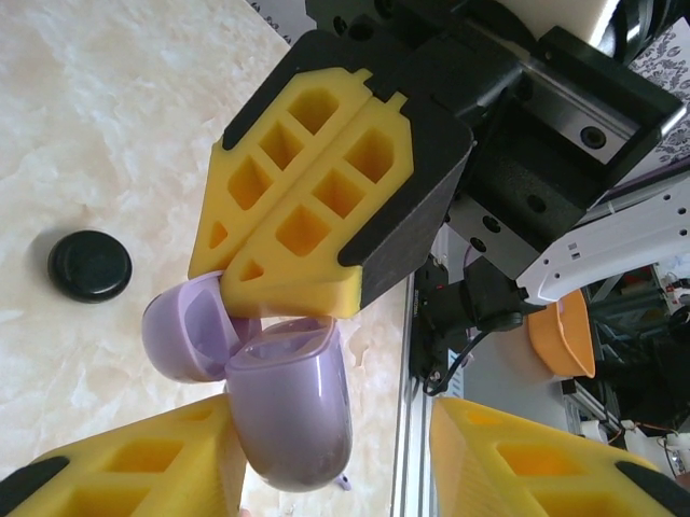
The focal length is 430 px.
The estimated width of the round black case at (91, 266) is 4.8 cm.
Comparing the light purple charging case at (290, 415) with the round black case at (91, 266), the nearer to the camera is the light purple charging case.
